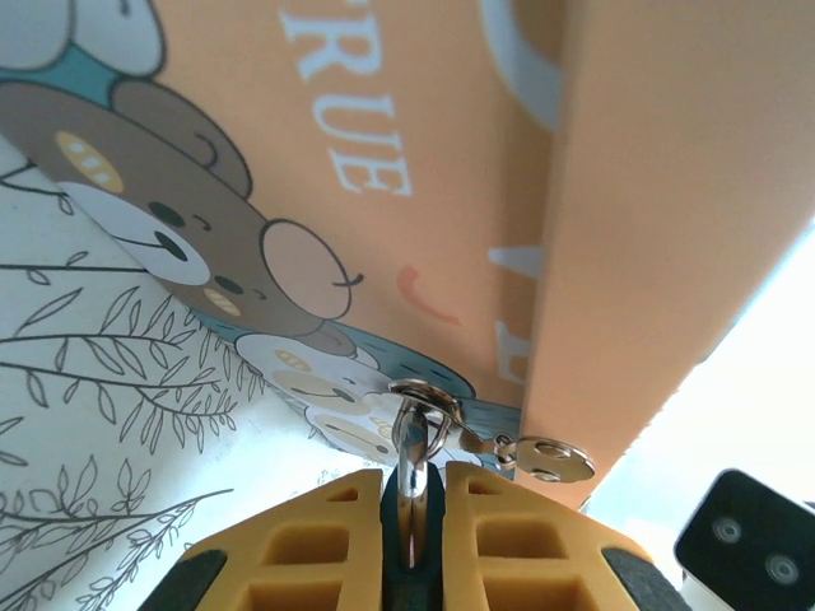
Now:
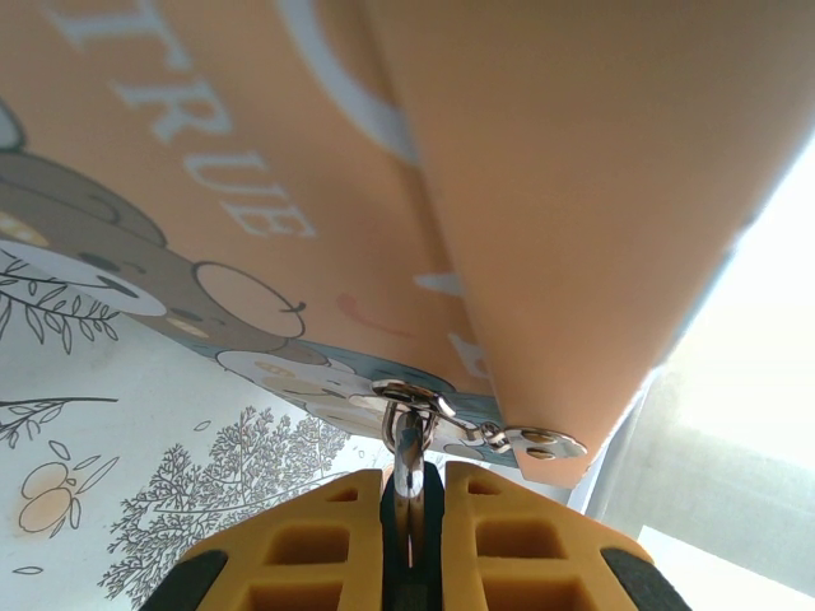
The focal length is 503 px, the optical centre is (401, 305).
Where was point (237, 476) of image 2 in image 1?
hidden
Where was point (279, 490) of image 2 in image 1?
hidden
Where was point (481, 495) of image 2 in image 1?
on the gripper
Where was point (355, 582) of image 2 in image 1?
on the gripper
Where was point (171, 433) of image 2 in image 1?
hidden
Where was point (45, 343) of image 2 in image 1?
[184, 446]
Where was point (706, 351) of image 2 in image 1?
hidden
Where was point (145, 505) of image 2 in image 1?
hidden
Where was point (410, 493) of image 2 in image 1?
moved
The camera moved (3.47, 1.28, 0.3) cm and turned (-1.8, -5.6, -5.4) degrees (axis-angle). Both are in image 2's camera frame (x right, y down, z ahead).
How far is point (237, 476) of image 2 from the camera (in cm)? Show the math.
Same point in image 1: hidden, so can't triangulate
Estimated depth ≈ 16.4 cm
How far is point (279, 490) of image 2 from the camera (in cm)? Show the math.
Same point in image 1: hidden, so can't triangulate
Estimated depth ≈ 19.1 cm
